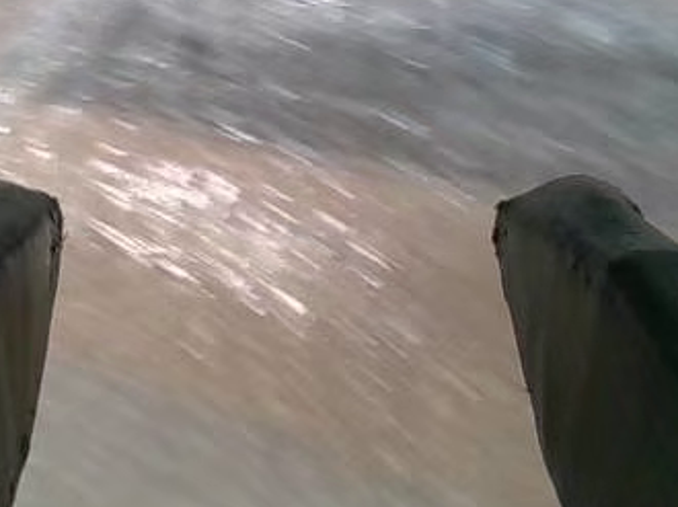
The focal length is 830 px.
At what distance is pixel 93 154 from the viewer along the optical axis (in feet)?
0.51

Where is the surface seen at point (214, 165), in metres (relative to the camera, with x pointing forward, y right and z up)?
(0.150, -0.023, 0.016)

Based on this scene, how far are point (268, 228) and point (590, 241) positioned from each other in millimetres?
75

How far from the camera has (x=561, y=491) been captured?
9.4 cm

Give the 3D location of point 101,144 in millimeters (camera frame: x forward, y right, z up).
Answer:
(154, -46, 21)

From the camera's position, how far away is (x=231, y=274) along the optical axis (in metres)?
0.15

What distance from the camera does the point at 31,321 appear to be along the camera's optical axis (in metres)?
0.09

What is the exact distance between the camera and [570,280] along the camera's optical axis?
3.51 inches

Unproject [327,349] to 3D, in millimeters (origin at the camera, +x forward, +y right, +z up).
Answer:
(152, -2, -17)

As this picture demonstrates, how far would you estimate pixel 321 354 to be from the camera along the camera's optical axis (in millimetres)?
153

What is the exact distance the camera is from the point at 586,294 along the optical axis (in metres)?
0.09

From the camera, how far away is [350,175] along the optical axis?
145mm

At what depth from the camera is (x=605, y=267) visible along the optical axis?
82 millimetres
